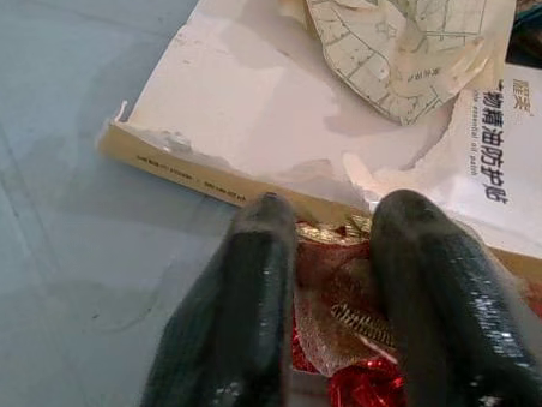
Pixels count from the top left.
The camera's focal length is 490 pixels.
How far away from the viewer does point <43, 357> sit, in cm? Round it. ~10 centimeters
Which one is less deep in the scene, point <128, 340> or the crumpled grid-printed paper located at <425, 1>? point <128, 340>
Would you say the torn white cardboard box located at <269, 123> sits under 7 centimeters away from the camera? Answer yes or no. no
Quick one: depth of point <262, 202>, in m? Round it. ~0.10 meters
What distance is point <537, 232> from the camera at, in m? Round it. ~0.13 meters
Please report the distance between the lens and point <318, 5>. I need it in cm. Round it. ~15 centimeters
